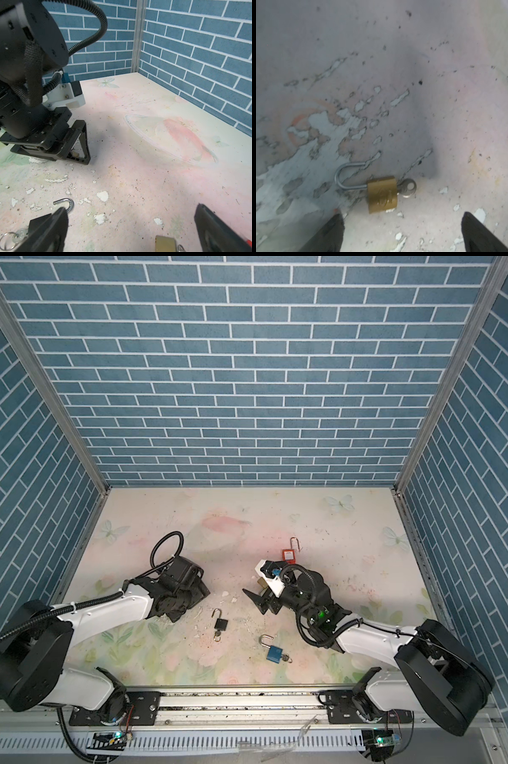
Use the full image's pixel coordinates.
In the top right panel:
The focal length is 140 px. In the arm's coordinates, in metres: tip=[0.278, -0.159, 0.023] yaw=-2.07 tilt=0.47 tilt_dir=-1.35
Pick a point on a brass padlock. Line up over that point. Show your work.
Brass padlock: pixel (382, 194)
Going straight down, the gripper lands at: (392, 205)
Gap right in the image ≈ -0.010 m
Gap up in the image ≈ 0.015 m
Image right, in the arm's axes = (cos(yaw), sin(yaw)) = (cos(-2.07), sin(-2.07)) = (-0.479, -0.878)
Image up, in the arm's axes = (-sin(yaw), cos(yaw)) = (0.878, -0.479)
Move = gap right × image right + gap up × image up = -0.010 × (-0.479, -0.878) + 0.015 × (0.878, -0.479) = (0.018, 0.002) m
Goal = tip + move = (0.278, -0.159) + (0.018, 0.002) = (0.296, -0.157) m
Distance to move = √(0.018² + 0.002²) = 0.018 m
Lined up already (within 0.02 m)? 0.018 < 0.02, so yes
